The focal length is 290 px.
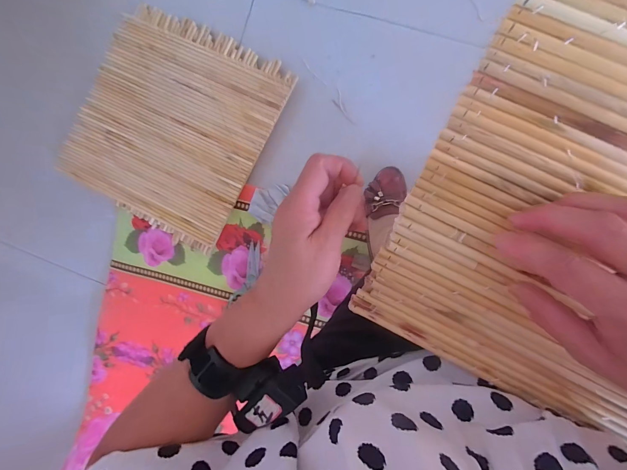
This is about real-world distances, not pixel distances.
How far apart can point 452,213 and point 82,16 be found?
6.023 ft

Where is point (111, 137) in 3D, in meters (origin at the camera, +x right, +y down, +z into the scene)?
(-0.495, -0.241, 0.709)

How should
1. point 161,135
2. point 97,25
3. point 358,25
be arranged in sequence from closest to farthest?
point 358,25, point 161,135, point 97,25

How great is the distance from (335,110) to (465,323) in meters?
0.54

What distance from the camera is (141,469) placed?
214 millimetres

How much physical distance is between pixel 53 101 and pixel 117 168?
3.141 ft

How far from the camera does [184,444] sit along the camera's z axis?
23.9cm

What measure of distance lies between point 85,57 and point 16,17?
22.1 cm

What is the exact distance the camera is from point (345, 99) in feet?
2.09

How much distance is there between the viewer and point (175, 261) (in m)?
0.72

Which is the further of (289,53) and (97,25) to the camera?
(97,25)

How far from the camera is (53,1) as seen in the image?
122.0 cm

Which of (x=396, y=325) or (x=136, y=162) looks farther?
(x=136, y=162)

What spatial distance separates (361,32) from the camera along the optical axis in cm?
61.8

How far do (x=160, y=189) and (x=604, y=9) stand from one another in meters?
0.76

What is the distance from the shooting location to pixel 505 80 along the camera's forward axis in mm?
182

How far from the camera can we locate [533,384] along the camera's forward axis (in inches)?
9.75

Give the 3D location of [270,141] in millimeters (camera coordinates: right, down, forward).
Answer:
(-96, -213, 656)

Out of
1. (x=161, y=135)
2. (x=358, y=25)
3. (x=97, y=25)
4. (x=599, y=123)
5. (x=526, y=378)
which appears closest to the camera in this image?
(x=599, y=123)

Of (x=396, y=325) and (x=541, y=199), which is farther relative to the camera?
(x=396, y=325)

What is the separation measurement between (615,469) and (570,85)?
249 mm

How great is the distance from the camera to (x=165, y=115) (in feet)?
2.25

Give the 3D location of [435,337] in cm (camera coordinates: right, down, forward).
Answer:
(10.6, 8.9, 25.6)
